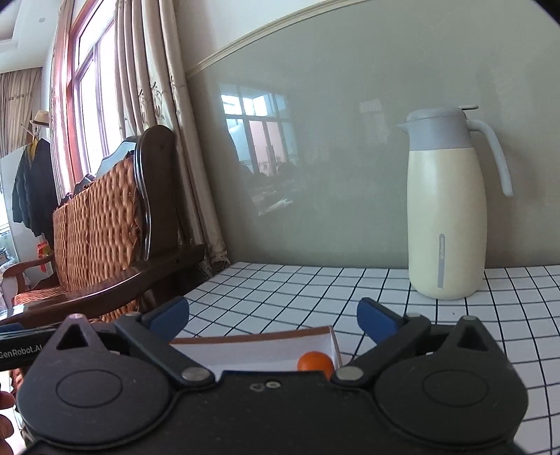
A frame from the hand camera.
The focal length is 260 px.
For this image, determine the depth of the surface at (90, 144). I need it in centimeters.
Estimated at 133.9 centimeters.
Looking at this photo, what's the depth of the cream thermos jug seen at (448, 216) in centimeters?
Close to 28.5 centimeters.
Tell me the distance from the viewpoint to the surface at (227, 332). I need it in centimeters.
It's roughly 37.1 centimeters from the lens.
Where along the depth axis is the surface at (136, 210), counting from the camera in centimeters?
It's about 58.5 centimeters away.
depth from camera for the surface at (222, 113)
I need it in centimeters.
The depth is 59.6 centimeters.
How do the surface at (275, 298) and the surface at (333, 221) compare, which is closer to the camera?
The surface at (275, 298) is nearer the lens.
Estimate the true distance between the cream thermos jug seen at (448, 216) and the surface at (227, 332). I need it in centimeters.
Roughly 35.2 centimeters.
Let me check the distance from the surface at (90, 144) to the surface at (333, 221). I need it in centimeters.
Somewhere around 166.6 centimeters.
